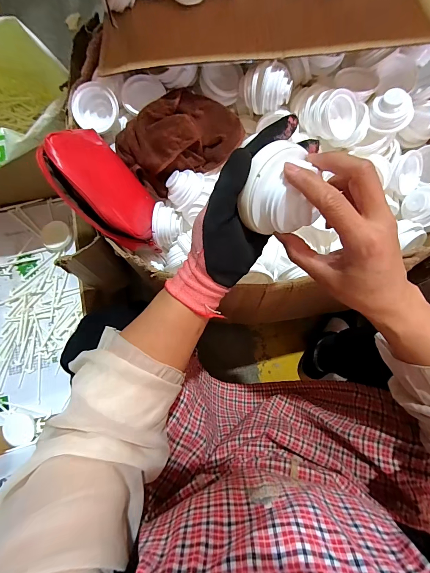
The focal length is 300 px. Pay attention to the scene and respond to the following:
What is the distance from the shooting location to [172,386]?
1.032 feet

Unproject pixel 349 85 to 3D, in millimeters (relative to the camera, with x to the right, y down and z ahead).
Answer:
(236, -352, 521)

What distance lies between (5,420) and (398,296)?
907mm

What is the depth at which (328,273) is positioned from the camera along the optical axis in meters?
0.25

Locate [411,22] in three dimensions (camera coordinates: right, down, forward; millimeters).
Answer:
(290, -390, 439)

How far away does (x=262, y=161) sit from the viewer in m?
0.24

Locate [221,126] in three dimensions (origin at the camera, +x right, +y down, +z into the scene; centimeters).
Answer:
(1.1, -26.9, 50.1)

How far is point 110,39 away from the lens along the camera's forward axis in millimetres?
477

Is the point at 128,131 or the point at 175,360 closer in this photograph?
the point at 175,360

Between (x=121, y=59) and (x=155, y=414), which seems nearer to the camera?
(x=155, y=414)

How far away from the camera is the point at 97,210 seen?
0.39m

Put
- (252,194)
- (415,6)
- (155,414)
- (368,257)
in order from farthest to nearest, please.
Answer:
(415,6)
(155,414)
(252,194)
(368,257)

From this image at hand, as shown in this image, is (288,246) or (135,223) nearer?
(288,246)

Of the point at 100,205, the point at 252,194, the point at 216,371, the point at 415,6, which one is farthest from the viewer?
the point at 216,371

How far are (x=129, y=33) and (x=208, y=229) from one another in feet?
1.46

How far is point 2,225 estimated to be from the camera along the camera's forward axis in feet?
2.69

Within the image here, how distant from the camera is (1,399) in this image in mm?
753

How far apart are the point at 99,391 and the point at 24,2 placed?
1325 mm

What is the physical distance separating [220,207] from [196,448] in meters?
0.33

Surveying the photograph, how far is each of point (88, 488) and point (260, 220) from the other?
10.24 inches

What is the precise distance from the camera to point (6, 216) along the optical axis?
82.1cm

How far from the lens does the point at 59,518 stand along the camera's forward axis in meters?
0.20

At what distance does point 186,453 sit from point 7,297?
2.248 feet
